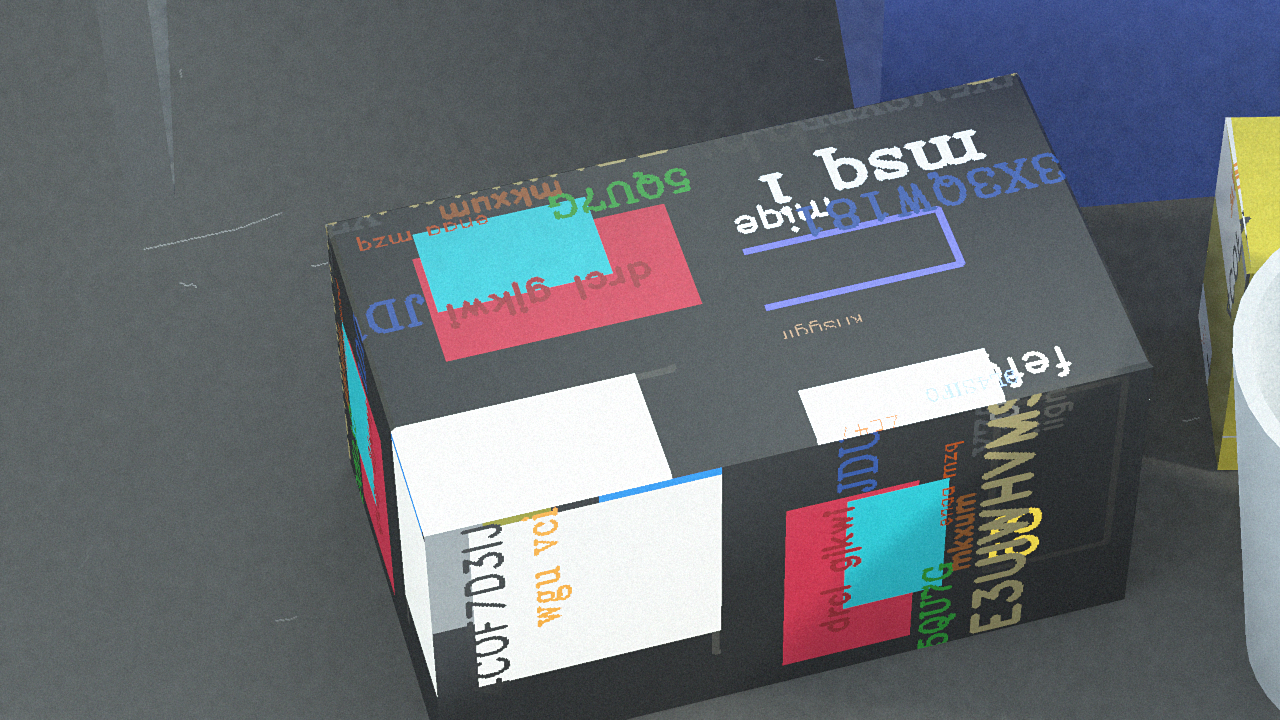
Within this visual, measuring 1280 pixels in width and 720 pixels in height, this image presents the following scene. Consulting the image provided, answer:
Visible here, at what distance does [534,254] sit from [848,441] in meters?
0.066

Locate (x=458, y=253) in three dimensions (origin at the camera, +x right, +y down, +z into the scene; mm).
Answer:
(-31, -18, 753)

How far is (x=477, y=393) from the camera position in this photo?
28.86 inches

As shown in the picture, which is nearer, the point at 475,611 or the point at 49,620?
the point at 475,611

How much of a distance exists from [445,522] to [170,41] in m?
0.196

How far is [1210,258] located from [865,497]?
4.12 inches

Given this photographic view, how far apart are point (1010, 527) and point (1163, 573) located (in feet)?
0.148

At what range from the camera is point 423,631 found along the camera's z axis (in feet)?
2.458

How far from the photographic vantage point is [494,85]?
2.853 feet

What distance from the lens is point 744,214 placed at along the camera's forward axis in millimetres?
757

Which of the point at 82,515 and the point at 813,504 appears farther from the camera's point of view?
the point at 82,515

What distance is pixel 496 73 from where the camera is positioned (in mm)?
872

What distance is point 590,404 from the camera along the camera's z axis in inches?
28.79

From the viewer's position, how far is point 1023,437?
74.1 cm

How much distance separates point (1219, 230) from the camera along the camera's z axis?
0.797m

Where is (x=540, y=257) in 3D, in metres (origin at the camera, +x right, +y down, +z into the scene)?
(-0.017, -0.018, 0.752)

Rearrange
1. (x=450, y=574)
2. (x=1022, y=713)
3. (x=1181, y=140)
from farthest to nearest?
(x=1181, y=140), (x=1022, y=713), (x=450, y=574)
